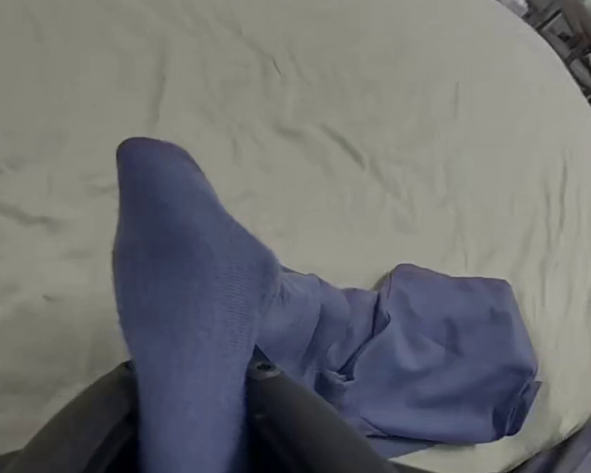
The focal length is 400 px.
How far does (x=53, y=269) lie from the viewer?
216mm

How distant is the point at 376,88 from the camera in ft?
1.53

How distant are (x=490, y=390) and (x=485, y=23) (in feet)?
3.06

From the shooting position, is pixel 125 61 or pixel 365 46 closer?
pixel 125 61

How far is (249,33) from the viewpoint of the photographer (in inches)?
15.65

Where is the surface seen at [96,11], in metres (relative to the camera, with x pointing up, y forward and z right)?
(0.220, 0.309, -0.188)

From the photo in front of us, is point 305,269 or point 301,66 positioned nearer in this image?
point 305,269

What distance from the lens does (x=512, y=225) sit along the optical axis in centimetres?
50.0

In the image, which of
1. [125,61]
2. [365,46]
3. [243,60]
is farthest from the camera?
[365,46]

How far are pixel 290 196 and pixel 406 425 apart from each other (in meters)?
0.20

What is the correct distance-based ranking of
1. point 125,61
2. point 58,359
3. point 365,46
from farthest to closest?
point 365,46 → point 125,61 → point 58,359

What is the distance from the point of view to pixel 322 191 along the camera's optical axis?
354 millimetres

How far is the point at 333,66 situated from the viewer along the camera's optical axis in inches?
17.44

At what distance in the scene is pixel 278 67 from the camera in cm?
39.6

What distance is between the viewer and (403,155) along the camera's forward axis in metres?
0.43

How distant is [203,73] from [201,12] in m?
0.10

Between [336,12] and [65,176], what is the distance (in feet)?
1.48

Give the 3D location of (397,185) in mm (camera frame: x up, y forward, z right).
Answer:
(51, 409, 108)

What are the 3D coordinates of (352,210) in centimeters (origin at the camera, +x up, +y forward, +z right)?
(2.3, 36.4, 5.2)

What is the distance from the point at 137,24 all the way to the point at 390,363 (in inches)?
14.87

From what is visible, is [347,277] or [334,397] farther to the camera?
[347,277]

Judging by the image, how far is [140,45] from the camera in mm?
318

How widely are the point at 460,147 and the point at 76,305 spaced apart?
48.7 centimetres
